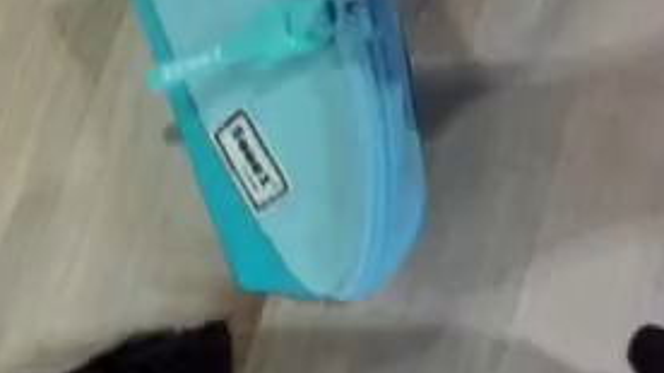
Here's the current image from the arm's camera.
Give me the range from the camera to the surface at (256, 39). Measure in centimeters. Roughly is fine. Roughly 27 centimeters.
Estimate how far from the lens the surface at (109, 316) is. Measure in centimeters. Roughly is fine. Depth: 33 centimeters.
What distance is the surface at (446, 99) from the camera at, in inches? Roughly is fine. 14 inches.
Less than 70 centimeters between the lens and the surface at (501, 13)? yep
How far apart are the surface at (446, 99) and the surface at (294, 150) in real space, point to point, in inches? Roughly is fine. It comes to 4 inches.
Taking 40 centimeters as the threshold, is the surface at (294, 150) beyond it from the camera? nope
